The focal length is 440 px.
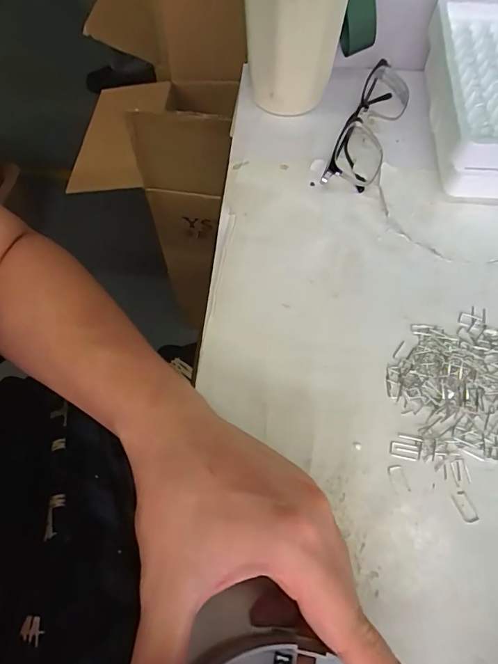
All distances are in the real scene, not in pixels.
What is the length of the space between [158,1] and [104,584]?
2.878 feet

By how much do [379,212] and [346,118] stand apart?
9.9 centimetres

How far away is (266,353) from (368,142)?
0.686 ft

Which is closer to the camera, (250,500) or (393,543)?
(250,500)

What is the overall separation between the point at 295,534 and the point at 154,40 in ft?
2.984

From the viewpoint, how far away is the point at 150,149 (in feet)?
2.184

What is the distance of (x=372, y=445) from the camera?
0.265 metres

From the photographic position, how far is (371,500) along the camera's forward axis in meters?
0.252

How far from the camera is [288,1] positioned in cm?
31.4

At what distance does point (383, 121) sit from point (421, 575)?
0.344 metres

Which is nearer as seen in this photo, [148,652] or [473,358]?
[148,652]

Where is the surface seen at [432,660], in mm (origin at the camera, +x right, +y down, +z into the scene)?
(89, 160, 217)

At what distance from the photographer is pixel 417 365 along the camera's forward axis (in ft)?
0.943

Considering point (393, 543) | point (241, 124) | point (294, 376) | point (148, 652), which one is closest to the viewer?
point (148, 652)

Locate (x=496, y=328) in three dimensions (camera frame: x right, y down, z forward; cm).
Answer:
(16.7, -0.2, 29.9)

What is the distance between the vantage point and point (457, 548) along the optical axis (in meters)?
0.241

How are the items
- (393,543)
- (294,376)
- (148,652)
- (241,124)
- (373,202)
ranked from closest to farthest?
(148,652), (393,543), (294,376), (373,202), (241,124)

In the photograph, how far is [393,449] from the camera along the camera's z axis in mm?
265

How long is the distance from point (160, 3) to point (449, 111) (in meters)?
0.643

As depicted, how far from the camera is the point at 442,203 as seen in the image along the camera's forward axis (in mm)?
350

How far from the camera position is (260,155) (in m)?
0.376

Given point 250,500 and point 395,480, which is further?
point 395,480

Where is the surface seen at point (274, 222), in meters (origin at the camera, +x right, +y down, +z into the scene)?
(0.019, -0.084, 0.340)
